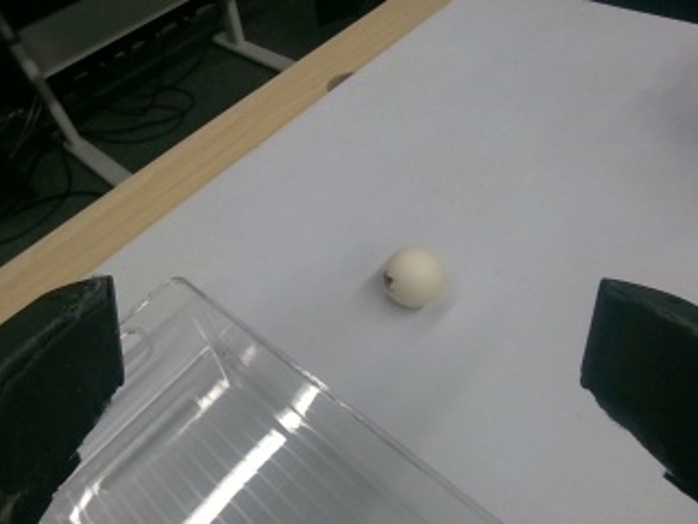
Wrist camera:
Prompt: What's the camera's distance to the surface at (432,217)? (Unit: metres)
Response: 0.385m

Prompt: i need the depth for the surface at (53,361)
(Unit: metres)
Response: 0.063m

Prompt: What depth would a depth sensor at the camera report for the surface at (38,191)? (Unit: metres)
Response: 1.496m

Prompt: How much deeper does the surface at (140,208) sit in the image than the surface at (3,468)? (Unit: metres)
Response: 0.389m

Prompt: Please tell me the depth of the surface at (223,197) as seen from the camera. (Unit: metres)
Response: 0.414m

